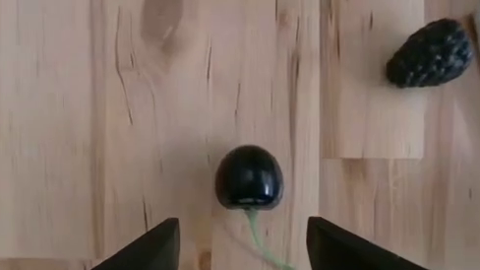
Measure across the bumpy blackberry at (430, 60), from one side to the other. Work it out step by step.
Actual span ≈ 2.2 cm
Edges: (412, 33), (445, 82)
Span in the image = √((445 - 412)² + (82 - 33)²) = 59 px
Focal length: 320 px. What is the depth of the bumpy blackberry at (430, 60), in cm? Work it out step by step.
Depth = focal length × actual span / span in the image = 320 × 2.2 / 59 = 11.9 cm
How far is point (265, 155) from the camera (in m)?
0.114
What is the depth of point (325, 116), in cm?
12.8
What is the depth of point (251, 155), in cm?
11.4
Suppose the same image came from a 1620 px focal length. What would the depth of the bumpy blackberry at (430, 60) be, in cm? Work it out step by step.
Depth = focal length × actual span / span in the image = 1620 × 2.2 / 59 = 60.4 cm
